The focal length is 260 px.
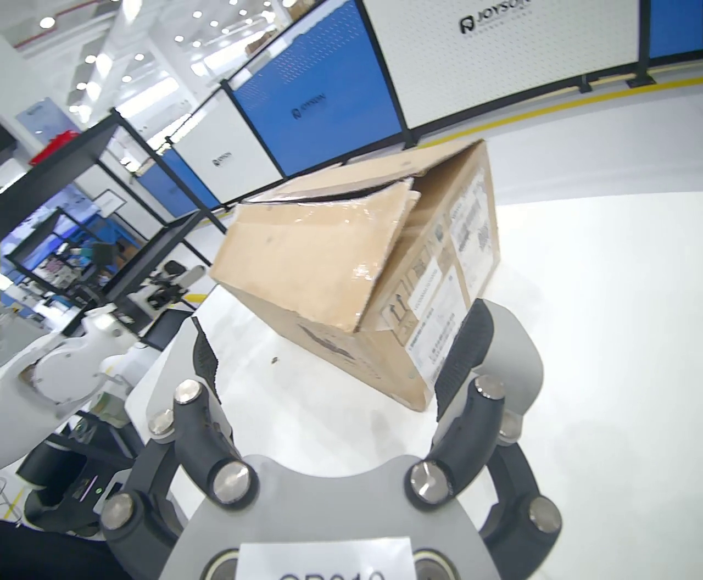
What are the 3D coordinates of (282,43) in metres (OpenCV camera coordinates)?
(-0.467, -1.947, 1.933)

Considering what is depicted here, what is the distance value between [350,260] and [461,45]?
222.9 centimetres

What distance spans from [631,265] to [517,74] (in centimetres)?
207.9

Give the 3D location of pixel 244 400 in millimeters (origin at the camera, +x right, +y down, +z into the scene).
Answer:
(-155, 170, 420)

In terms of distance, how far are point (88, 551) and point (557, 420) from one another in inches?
39.83

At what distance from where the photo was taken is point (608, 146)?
3.771ft

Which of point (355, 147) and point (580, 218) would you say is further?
point (355, 147)

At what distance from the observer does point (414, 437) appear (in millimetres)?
273

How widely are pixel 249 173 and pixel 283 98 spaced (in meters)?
1.066

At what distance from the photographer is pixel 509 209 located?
0.396m

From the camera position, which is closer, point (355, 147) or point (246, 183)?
point (355, 147)

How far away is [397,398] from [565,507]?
15.6cm

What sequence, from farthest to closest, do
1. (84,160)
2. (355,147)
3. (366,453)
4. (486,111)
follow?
(355,147)
(486,111)
(84,160)
(366,453)

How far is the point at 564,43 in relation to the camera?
1354 mm

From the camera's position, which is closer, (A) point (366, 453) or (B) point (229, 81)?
(A) point (366, 453)

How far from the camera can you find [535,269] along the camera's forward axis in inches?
12.52

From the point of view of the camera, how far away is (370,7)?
5.240 ft

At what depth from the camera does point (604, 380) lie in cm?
22.1

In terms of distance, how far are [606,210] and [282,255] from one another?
1.333ft

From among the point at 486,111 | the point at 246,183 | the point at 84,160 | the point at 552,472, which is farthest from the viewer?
the point at 246,183

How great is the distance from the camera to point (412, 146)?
219.2 centimetres

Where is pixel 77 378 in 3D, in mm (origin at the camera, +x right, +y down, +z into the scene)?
(-369, 117, 355)

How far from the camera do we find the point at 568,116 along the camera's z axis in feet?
4.677
